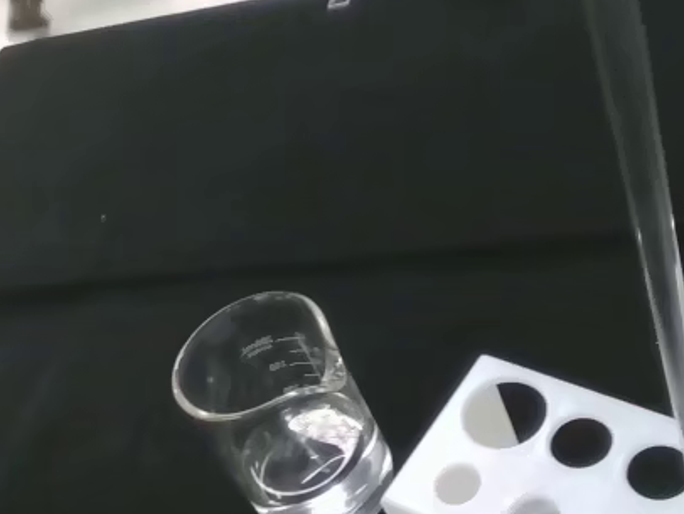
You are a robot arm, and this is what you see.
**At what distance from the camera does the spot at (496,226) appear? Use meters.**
Close to 0.580 m.

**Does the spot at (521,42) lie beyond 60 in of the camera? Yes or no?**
no

